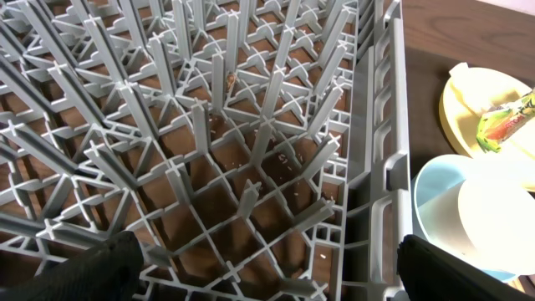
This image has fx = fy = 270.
Question: Distance of the light-blue bowl at 430,181 from the gripper fingertips? No need to be exact.
Answer: Roughly 0.25m.

Question: With a tolerance of 0.05m, is the gripper pointed at the grey dish rack at 209,167?
Answer: No.

Question: Estimate the camera's range to the grey dish rack at 209,167. No need to be exact.
Answer: Roughly 0.27m.

Question: Q: how far are the fingertips from the cream cup at 493,212? No need to be exact.
Answer: Roughly 0.20m.

